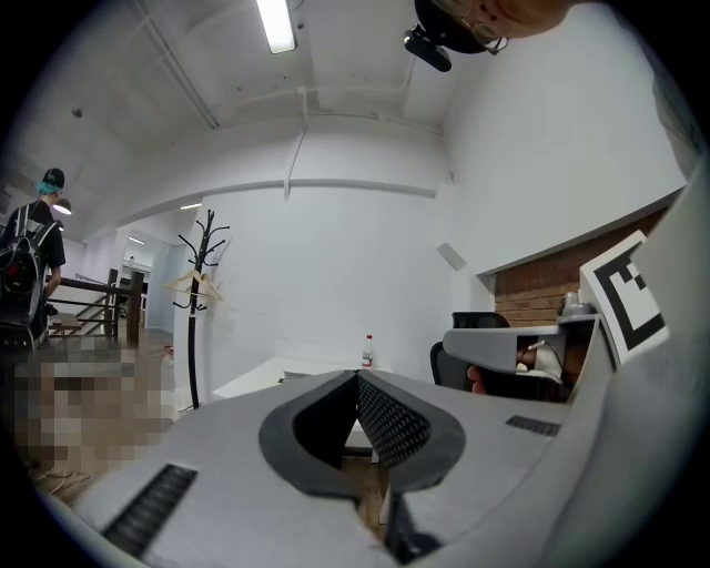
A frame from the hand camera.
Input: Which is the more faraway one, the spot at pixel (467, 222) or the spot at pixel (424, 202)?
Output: The spot at pixel (424, 202)
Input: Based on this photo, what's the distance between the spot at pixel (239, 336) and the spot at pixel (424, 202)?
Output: 188 cm
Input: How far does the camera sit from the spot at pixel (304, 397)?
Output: 7 cm
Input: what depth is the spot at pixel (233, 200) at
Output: 135 cm
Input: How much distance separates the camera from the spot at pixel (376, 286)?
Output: 118 cm
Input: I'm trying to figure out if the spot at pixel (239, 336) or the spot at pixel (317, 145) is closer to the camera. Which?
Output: The spot at pixel (239, 336)
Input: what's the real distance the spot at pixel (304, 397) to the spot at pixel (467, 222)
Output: 147 cm
